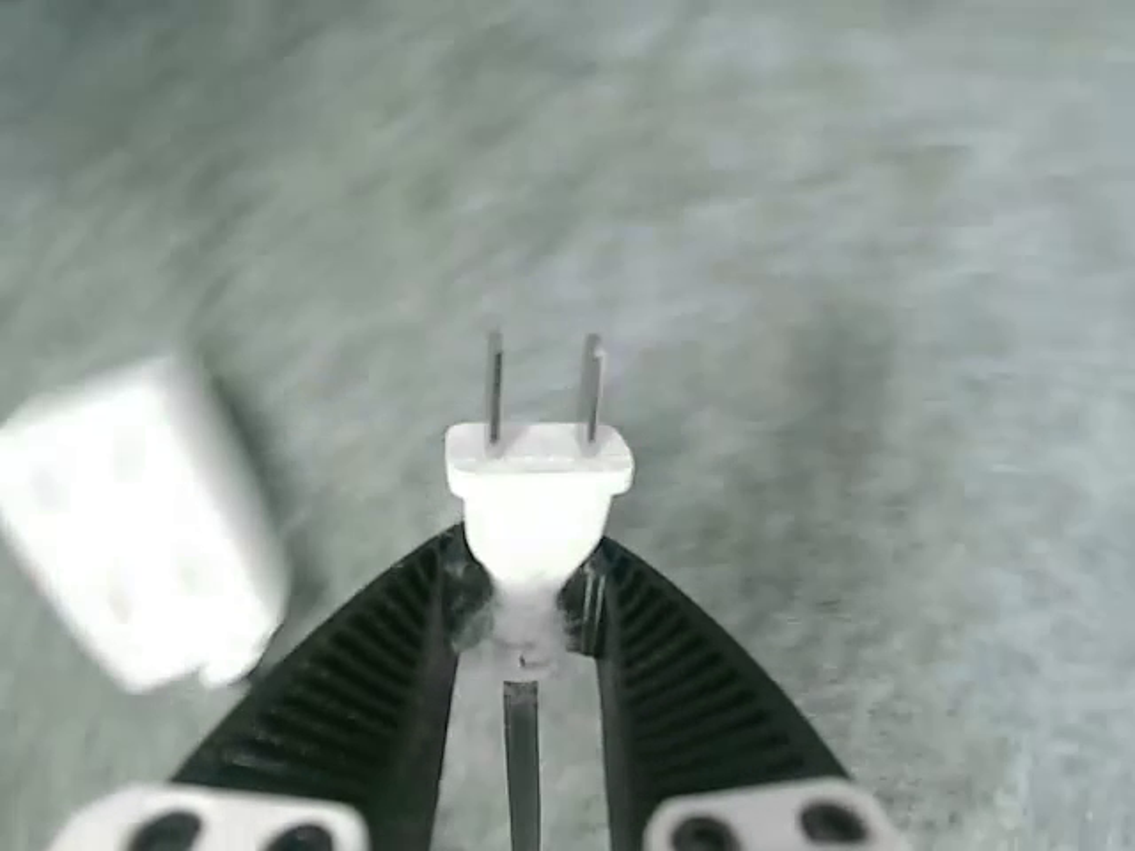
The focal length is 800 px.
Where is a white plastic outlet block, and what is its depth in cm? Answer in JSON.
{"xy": [133, 523], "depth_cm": 15.2}
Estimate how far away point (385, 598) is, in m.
0.108
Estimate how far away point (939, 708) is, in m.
0.207
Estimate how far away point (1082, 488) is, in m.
0.194
